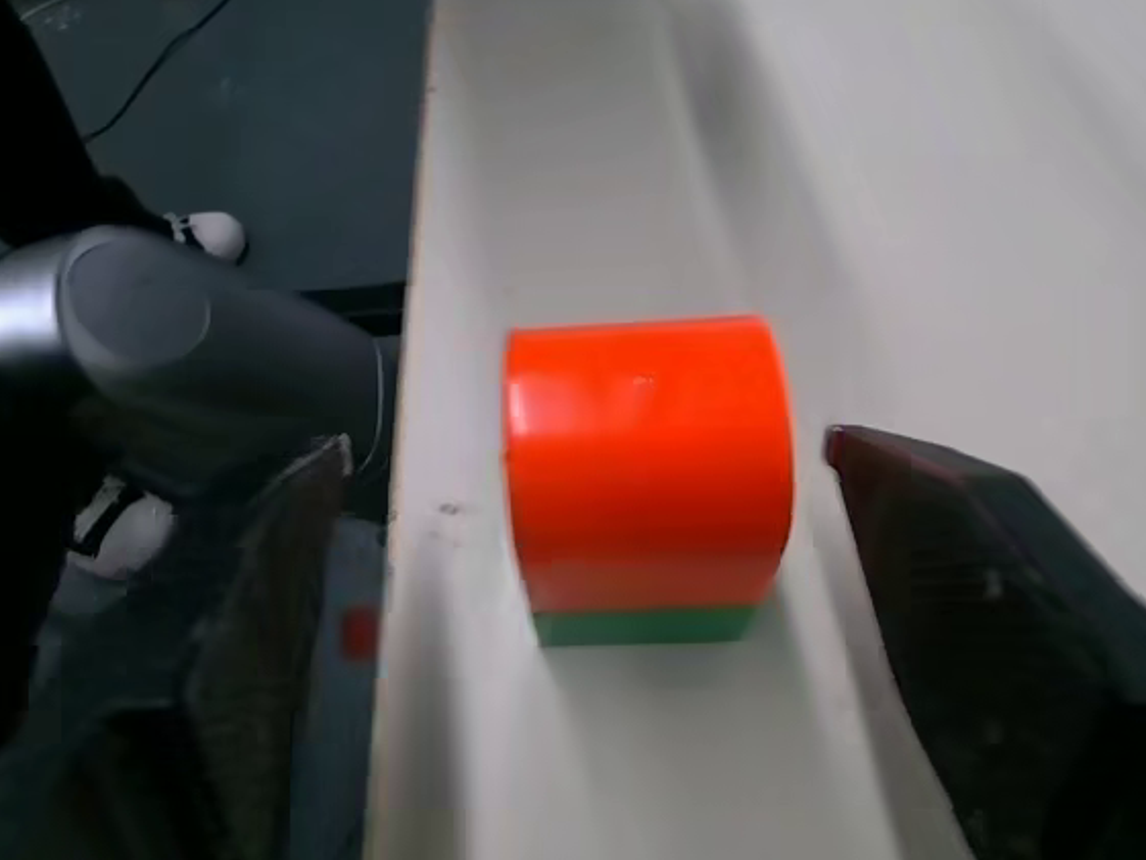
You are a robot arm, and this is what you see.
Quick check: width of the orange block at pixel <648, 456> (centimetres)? 3 centimetres
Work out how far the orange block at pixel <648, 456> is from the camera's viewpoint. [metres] 0.09 metres
